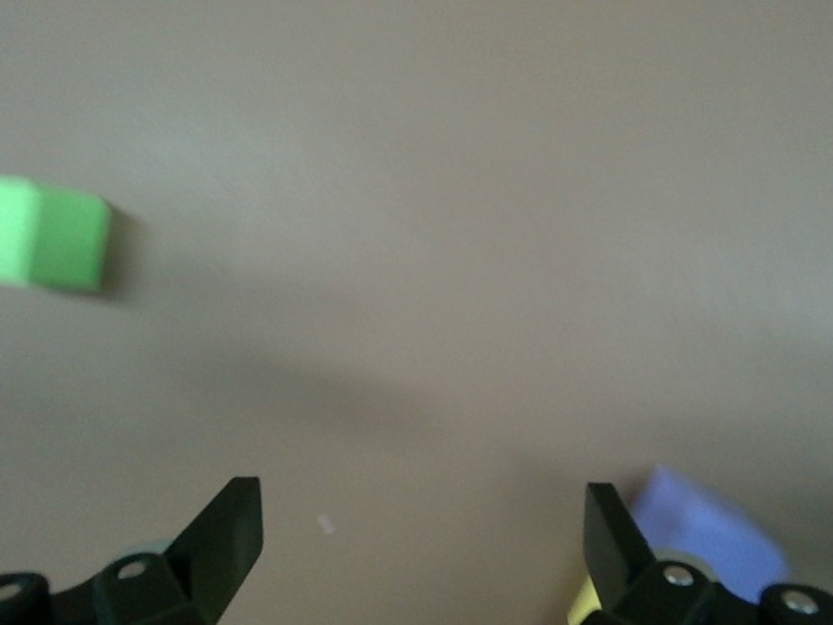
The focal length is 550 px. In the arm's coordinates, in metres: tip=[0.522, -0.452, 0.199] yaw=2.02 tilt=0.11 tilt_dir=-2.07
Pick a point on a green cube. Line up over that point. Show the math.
Green cube: pixel (54, 230)
Going straight down, the gripper lands at: (464, 395)
Gap right in the picture: about -0.256 m
Gap up in the picture: about 0.113 m
Picture right, in the arm's axes = (cos(yaw), sin(yaw)) = (cos(2.02), sin(2.02)) = (-0.434, 0.901)
Picture up, in the arm's axes = (-sin(yaw), cos(yaw)) = (-0.901, -0.434)
Move = gap right * picture right + gap up * picture up = -0.256 * (-0.434, 0.901) + 0.113 * (-0.901, -0.434) = (0.009, -0.280) m
New position = tip + move = (0.522, -0.452) + (0.009, -0.280) = (0.531, -0.732) m
Distance to move = sqrt(0.009^2 + (-0.280)^2) = 0.280 m
Already lined up (within 0.02 m)? 0.280 >= 0.02, so no
